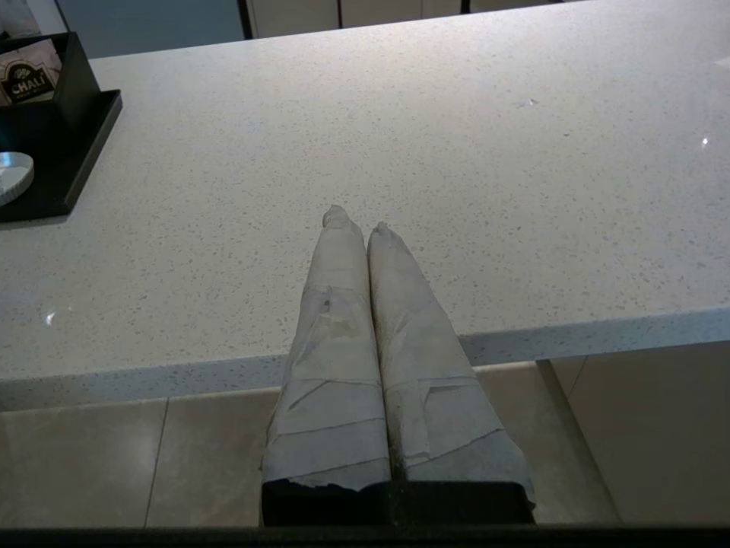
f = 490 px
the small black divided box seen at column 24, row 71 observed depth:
48 centimeters
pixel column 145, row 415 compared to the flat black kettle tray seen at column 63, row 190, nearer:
The flat black kettle tray seen at column 63, row 190
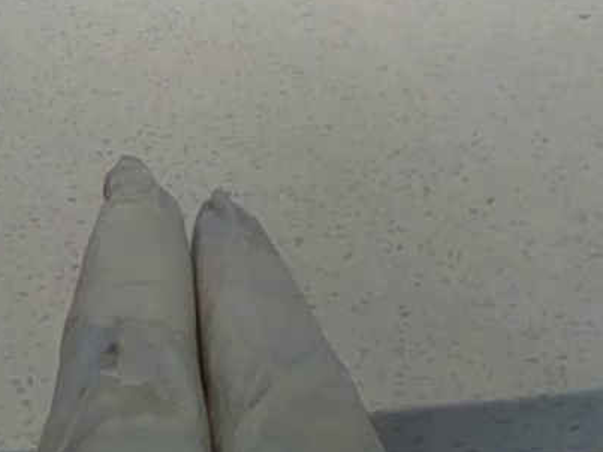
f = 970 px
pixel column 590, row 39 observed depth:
46 centimeters
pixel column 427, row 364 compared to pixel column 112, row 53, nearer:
Pixel column 427, row 364
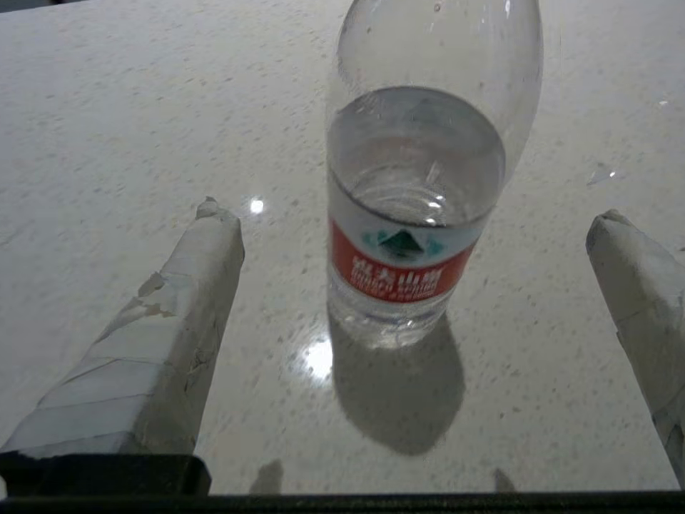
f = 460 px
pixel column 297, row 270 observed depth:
24 centimeters
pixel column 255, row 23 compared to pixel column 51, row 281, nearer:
Pixel column 51, row 281
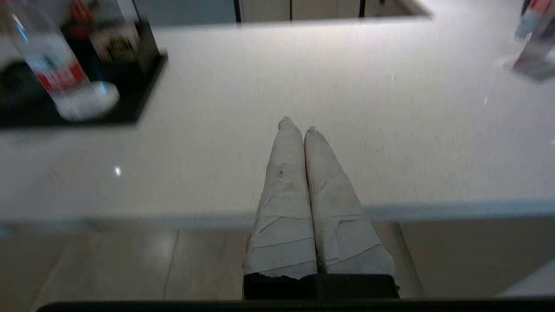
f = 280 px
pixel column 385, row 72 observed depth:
53 centimeters
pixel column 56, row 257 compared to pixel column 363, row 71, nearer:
Pixel column 363, row 71
